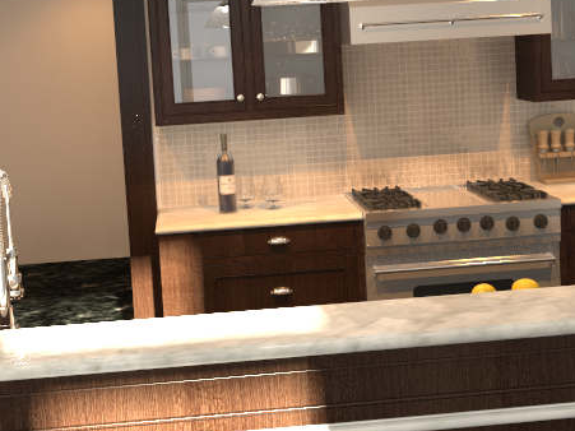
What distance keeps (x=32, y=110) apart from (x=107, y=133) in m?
0.62

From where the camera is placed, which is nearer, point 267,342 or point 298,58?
point 267,342

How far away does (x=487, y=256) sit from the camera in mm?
5205

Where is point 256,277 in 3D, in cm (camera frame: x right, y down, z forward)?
(-14, 28, 515)

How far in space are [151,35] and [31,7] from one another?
3.98 metres

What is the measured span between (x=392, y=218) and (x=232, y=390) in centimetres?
275

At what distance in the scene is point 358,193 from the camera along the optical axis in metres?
5.71

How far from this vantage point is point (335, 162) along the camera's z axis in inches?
224

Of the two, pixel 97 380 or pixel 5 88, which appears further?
pixel 5 88

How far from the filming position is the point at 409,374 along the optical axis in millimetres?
2443

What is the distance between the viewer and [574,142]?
574 cm

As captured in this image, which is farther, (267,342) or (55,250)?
(55,250)

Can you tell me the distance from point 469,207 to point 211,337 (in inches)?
111

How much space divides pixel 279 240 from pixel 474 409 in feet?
8.83

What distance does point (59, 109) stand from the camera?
900cm

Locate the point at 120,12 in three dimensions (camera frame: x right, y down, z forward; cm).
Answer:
(-82, -100, 548)

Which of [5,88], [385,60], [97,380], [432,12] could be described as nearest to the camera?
[97,380]

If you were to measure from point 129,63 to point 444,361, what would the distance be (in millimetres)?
3450

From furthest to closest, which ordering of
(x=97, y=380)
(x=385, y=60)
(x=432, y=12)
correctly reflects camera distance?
1. (x=385, y=60)
2. (x=432, y=12)
3. (x=97, y=380)

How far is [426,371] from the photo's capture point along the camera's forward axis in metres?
2.45

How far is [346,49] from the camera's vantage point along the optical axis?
5.61 m

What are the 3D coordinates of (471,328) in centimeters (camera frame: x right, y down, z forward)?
(39, 24, 243)

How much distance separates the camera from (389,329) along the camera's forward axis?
2445 millimetres
